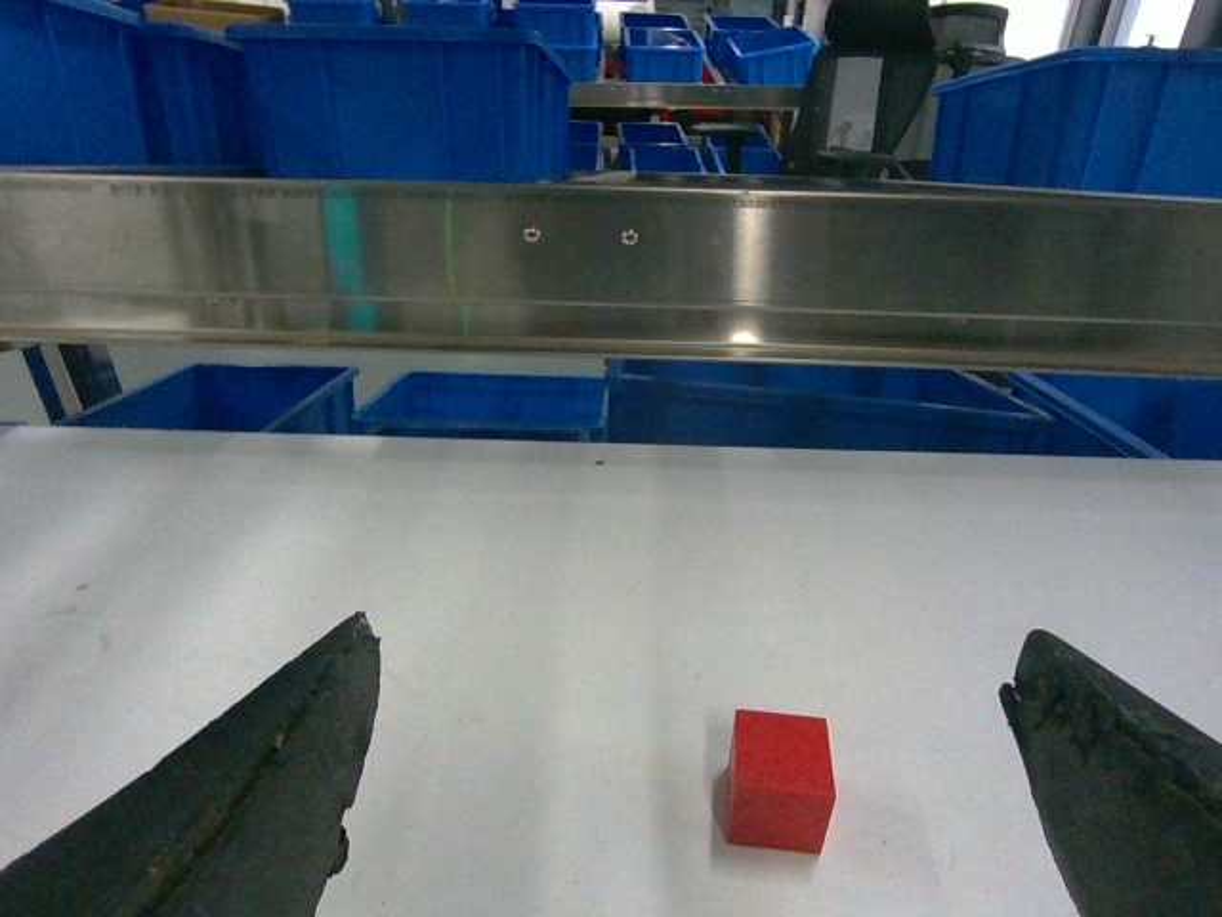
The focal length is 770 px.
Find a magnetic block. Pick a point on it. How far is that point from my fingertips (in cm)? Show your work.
Where the fingertips would meet: at (697, 648), depth ≈ 10.1 cm
Magnetic block: at (783, 784), depth ≈ 26.8 cm
Ahead = object depth − fingertip depth = 26.8 − 10.1 = 16.7 cm
Right of the fingertips ≈ 4.5 cm
Down from the fingertips ≈ 8.6 cm
Total distance = √(ahead² + right² + down²) = √(16.7² + 4.5² + 8.6²) = 19.3 cm
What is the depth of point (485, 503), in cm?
48.2
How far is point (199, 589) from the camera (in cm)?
40.7
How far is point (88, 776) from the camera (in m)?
0.307
